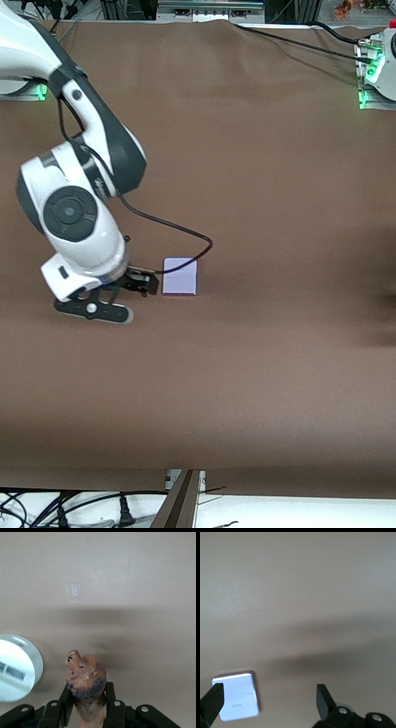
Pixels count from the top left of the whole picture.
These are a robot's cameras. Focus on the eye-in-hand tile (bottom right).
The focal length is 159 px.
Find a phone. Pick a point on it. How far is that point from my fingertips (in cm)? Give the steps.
Where the fingertips would meet: pixel (271, 688), depth ≈ 16.4 cm
Phone: pixel (237, 696), depth ≈ 29.3 cm
Forward = object depth - fingertip depth = 29.3 - 16.4 = 12.9 cm
Right of the fingertips ≈ -7.4 cm
Down from the fingertips ≈ 6.4 cm
Straight-line distance = sqrt(forward^2 + right^2 + down^2) = sqrt(12.9^2 + (-7.4)^2 + 6.4^2) = 16.2 cm
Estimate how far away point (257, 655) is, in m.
0.300
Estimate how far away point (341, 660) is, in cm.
29.9
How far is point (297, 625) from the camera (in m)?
0.292
